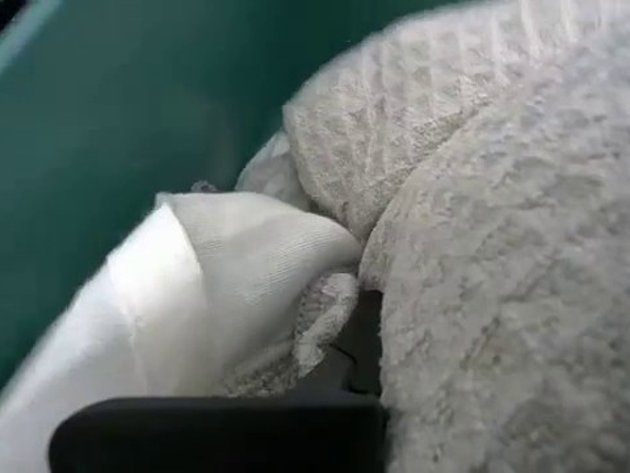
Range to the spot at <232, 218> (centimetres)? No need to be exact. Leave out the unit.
12
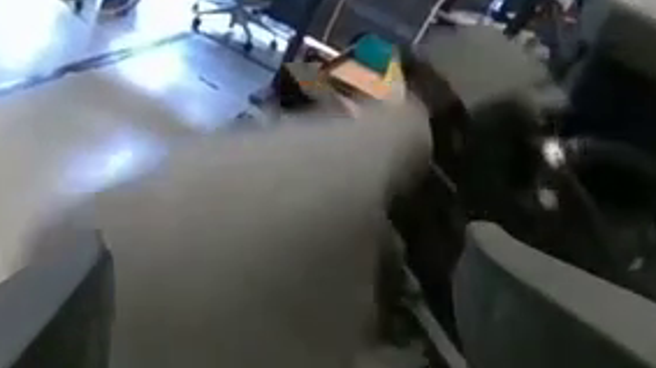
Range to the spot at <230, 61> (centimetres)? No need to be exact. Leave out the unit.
459
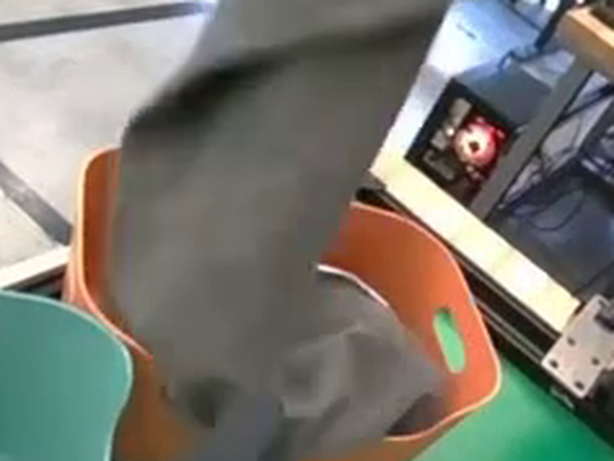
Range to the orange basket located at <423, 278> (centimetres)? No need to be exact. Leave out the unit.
67
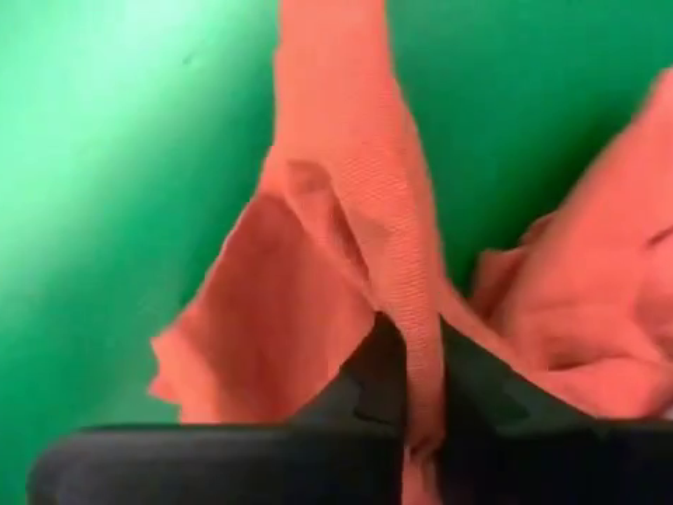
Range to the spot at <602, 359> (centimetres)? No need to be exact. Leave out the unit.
13
